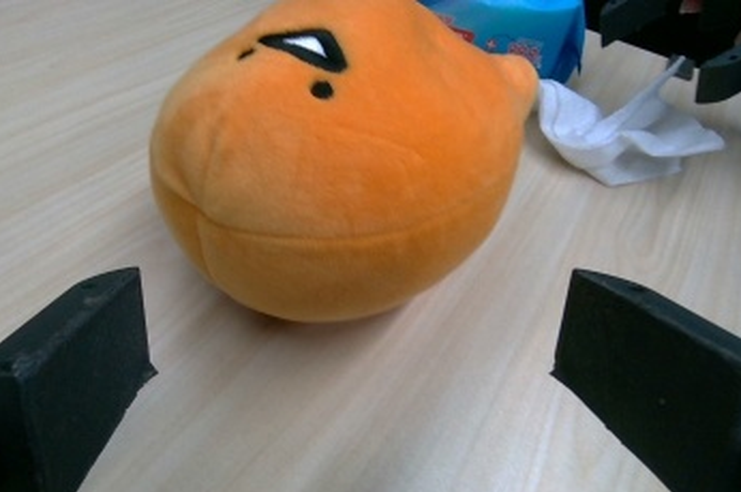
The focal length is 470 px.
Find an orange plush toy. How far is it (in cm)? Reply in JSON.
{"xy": [337, 144], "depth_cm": 11.9}
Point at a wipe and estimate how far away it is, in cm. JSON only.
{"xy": [532, 28], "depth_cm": 32.0}
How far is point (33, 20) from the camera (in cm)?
33.0
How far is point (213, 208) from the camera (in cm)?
12.4
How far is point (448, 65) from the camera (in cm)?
14.2
